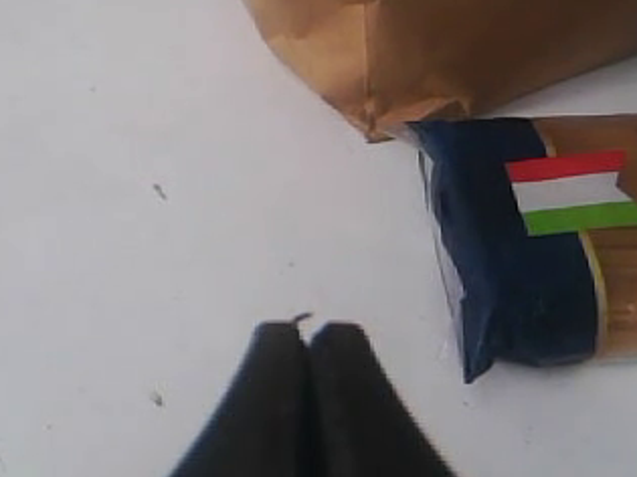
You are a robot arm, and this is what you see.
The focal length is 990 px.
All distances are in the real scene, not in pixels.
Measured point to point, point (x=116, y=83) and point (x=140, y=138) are 1.3 inches apart.
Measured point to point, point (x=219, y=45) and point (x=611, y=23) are 5.7 inches apart.
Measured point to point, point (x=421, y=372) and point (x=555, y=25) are 5.2 inches apart.
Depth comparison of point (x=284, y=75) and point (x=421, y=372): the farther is point (x=284, y=75).
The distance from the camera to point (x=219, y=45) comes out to 15.0 inches.
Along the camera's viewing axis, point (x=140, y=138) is 13.6 inches out.
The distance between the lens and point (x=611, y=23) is 13.8 inches.
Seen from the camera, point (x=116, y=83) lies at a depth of 14.3 inches.
